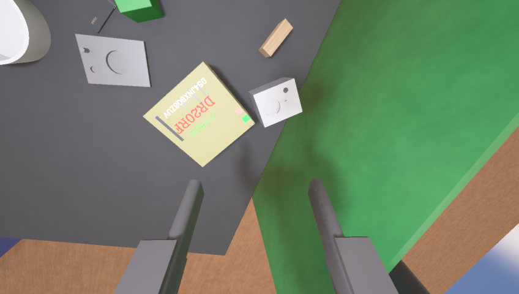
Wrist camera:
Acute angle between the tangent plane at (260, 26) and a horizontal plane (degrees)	0°
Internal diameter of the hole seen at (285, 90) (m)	0.010 m
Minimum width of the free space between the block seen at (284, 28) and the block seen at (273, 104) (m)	0.048 m
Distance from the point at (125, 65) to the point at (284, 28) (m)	0.291 m
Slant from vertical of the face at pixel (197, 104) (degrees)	90°
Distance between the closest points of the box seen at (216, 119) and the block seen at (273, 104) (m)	0.018 m
